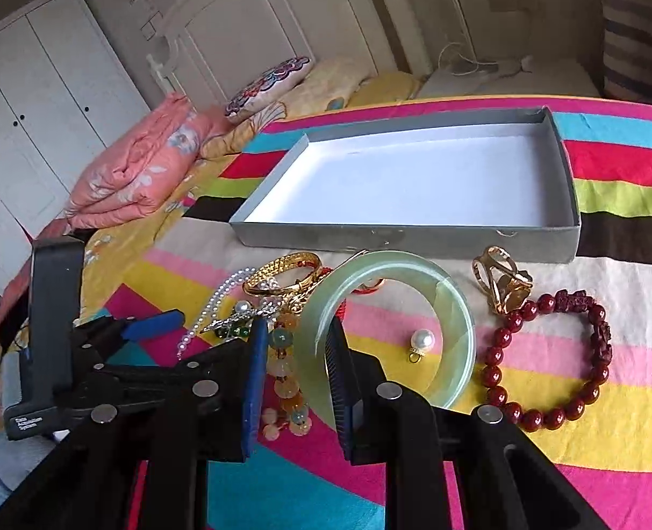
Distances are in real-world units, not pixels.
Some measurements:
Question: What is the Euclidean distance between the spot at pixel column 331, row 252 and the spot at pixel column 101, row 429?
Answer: It comes to 0.226 m.

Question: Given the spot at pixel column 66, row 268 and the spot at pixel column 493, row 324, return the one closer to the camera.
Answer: It looks like the spot at pixel column 66, row 268 is nearer.

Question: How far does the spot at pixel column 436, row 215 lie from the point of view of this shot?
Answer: Depth: 0.252 m.

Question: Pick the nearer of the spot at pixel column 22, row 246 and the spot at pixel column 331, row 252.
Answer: The nearer one is the spot at pixel column 331, row 252.

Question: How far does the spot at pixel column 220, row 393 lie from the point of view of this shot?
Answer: I'd say 0.080 m.

